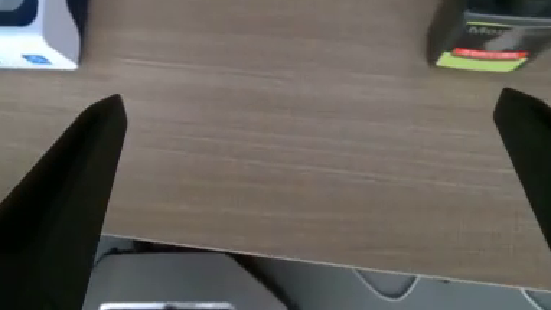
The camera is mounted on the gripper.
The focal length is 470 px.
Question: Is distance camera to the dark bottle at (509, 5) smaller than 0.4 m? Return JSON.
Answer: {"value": true}

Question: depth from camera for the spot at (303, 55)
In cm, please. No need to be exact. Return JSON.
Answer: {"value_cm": 35}

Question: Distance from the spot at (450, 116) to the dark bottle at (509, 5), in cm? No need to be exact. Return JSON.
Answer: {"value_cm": 11}

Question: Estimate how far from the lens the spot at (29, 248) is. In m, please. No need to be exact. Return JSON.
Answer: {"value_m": 0.07}

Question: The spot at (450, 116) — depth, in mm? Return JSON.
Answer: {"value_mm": 335}

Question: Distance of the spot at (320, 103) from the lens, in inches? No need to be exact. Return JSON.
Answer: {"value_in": 14}

